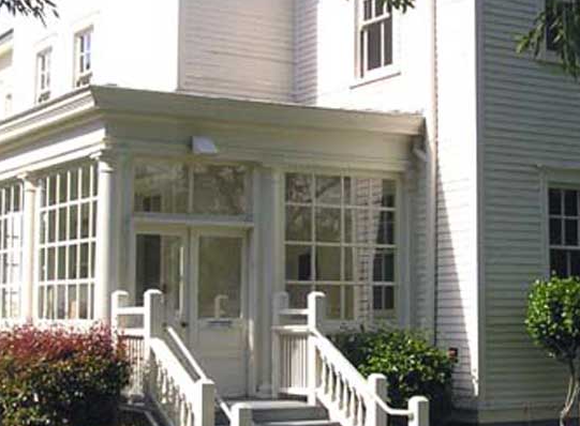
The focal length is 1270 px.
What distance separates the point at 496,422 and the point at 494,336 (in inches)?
41.2

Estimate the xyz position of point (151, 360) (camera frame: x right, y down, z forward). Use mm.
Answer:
(-1533, 1636, 14258)

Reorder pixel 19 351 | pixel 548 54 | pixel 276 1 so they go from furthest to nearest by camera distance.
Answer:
pixel 276 1, pixel 548 54, pixel 19 351

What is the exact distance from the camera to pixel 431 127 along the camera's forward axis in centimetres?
1647

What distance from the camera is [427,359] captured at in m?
15.1

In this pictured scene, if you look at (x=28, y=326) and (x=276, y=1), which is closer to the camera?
(x=28, y=326)

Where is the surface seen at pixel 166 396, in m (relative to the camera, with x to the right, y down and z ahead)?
(-1.34, 2.00, 13.96)

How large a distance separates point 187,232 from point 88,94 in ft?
7.19

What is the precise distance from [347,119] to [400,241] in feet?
5.88

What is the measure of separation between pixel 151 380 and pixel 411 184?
4.61 m

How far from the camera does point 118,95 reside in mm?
14755

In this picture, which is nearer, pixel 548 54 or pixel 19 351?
pixel 19 351

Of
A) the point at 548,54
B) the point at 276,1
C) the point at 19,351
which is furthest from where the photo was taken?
the point at 276,1

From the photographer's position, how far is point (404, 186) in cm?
1680

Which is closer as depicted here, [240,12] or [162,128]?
[162,128]

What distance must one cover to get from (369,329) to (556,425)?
106 inches

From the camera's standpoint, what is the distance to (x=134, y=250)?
15309 millimetres

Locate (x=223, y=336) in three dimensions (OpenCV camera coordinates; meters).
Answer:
(-0.83, 1.55, 16.01)

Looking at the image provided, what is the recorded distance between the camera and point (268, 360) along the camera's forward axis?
1585 centimetres

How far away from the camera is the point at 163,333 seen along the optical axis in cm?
1467

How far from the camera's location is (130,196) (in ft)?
49.6

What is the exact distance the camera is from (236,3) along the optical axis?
19255 mm

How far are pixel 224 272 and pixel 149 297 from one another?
6.90 ft
